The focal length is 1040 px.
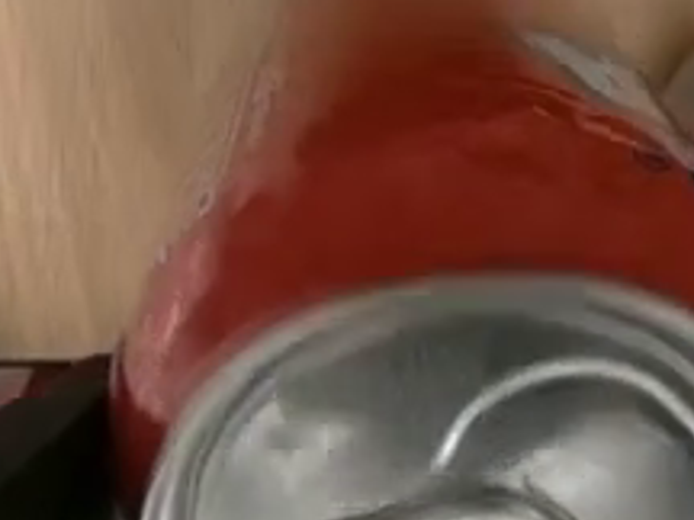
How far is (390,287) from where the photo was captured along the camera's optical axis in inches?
2.91

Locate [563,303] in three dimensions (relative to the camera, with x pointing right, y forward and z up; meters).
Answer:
(0.015, 0.074, -0.003)

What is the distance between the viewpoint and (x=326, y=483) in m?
0.08

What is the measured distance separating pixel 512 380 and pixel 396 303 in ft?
0.03

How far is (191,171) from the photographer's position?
210 millimetres

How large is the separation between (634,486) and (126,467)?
4.2cm

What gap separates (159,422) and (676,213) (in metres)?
0.04

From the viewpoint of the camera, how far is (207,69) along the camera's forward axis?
0.20m

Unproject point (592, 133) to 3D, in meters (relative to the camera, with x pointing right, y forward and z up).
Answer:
(0.019, 0.082, 0.010)

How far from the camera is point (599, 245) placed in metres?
0.08

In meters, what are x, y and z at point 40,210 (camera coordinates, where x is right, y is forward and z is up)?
(-0.062, 0.209, 0.010)

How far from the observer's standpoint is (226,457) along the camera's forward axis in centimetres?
7.8

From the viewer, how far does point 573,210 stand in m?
0.08

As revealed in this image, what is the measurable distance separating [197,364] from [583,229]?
0.03 metres

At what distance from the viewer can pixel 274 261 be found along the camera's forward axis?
0.08 metres

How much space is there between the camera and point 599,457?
78 millimetres

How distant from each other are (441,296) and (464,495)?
0.02 m
